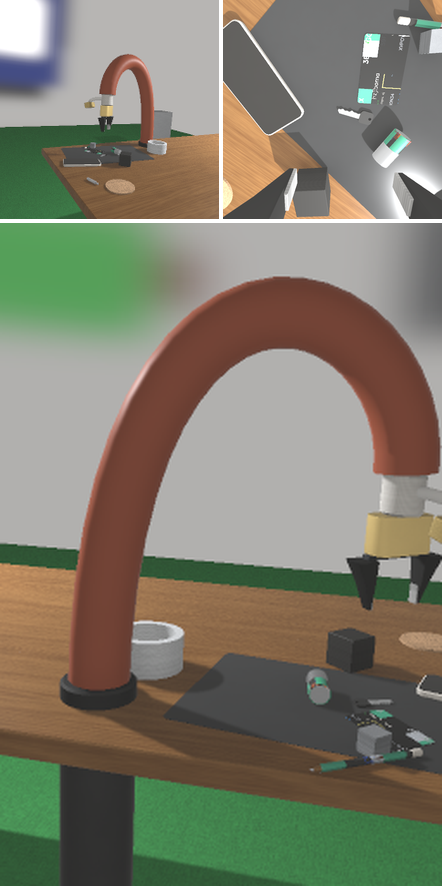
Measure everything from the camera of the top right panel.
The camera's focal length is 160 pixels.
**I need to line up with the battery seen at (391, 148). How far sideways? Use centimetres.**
6.7 centimetres to the right

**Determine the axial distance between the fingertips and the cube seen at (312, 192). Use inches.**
3.0 inches

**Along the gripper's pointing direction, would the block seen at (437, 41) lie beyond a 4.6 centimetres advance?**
yep

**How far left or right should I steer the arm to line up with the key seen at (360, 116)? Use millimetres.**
29 millimetres to the right

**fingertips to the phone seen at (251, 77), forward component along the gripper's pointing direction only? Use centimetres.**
11.1 centimetres

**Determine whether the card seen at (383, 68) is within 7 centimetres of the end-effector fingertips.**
nope

